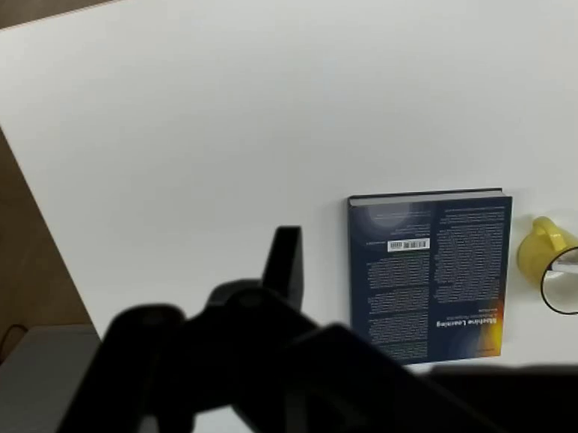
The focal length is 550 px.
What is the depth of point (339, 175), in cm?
70.2
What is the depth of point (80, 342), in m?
1.423
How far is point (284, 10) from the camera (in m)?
0.633
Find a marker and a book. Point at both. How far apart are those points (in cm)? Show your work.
Marker: pixel (572, 269), depth ≈ 70.9 cm
Book: pixel (429, 285), depth ≈ 71.8 cm
Offset across the image ≈ 18.5 cm
Depth offset = 71.8 − 70.9 = 0.9 cm
Distance = √(offset across the image² + depth offset²) = √(18.5² + 0.9²) = 18.5 cm
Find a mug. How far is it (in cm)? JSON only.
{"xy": [533, 258], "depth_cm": 70.3}
